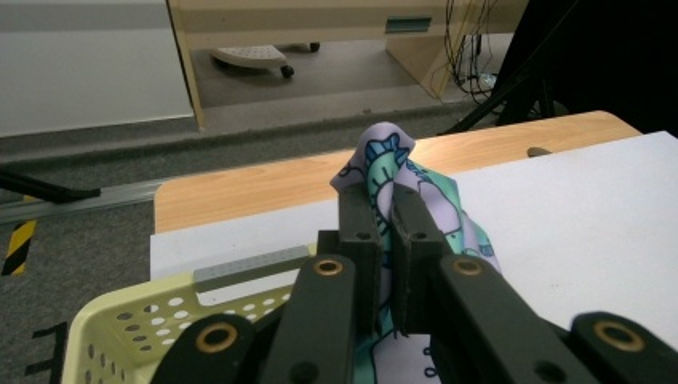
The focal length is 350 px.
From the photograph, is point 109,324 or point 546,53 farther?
point 546,53

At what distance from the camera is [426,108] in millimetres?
1712

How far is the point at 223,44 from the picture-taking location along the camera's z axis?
4.064 ft

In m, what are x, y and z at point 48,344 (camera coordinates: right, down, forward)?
(-0.689, 0.361, 0.816)

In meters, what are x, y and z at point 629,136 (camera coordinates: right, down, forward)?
(0.509, -0.097, 0.604)

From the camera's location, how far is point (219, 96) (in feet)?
5.188

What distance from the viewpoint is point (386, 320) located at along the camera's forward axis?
0.301 ft

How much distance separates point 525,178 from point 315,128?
3.722ft

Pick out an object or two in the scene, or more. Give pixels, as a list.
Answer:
- cloth (400, 172)

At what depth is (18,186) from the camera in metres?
0.983

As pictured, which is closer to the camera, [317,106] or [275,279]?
[275,279]

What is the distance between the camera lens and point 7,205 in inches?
41.84

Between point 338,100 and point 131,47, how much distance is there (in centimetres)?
86.9

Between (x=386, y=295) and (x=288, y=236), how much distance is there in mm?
275

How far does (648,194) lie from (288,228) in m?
0.486

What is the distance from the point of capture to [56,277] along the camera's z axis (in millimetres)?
928

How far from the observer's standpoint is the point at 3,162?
3.829 feet

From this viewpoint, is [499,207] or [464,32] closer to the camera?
[499,207]
